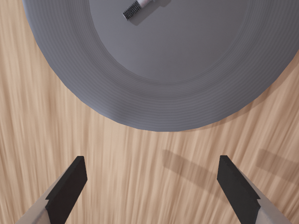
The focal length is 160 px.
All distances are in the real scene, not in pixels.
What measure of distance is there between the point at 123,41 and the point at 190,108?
87mm

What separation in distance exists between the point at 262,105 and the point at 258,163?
71 mm

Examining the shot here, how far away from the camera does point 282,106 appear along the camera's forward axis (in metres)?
0.165

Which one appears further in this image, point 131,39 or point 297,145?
point 297,145

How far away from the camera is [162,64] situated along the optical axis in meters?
0.150

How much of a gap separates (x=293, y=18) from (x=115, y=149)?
7.81 inches

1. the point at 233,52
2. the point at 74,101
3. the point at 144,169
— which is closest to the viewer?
the point at 233,52

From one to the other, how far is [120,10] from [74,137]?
13.6cm

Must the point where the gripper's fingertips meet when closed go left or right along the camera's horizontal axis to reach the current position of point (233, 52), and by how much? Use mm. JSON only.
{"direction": "right", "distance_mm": 71}

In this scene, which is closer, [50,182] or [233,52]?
[233,52]

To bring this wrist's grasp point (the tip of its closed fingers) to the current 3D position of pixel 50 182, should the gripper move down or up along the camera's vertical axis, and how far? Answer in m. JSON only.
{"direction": "down", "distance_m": 0.050}

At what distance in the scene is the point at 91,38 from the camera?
0.142 meters

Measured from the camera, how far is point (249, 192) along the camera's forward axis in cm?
8.0

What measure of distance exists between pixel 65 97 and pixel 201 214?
221mm

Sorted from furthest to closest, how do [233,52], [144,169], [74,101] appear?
[144,169] → [74,101] → [233,52]

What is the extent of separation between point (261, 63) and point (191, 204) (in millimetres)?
181

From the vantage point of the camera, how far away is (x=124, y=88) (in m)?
0.153

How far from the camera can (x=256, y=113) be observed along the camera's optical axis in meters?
0.168

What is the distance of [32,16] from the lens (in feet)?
0.425

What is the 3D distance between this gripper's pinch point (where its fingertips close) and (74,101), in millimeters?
108

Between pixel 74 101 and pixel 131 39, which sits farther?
pixel 74 101

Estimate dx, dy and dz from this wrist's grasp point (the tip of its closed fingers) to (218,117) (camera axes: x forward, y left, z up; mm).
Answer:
(40, -63, 34)

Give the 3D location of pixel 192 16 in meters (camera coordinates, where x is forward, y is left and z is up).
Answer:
(0.137, -0.036, 0.080)

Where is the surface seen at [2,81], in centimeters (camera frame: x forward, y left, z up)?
(16.3, 14.7, 3.1)

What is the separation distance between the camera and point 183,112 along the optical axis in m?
0.156

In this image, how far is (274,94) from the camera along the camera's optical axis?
161 millimetres

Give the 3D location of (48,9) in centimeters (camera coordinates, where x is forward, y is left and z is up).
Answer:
(13.0, 8.0, 8.2)
